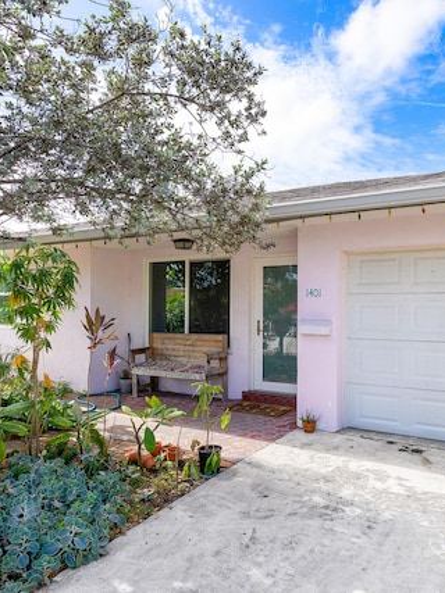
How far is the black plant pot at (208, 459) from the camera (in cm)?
421.5
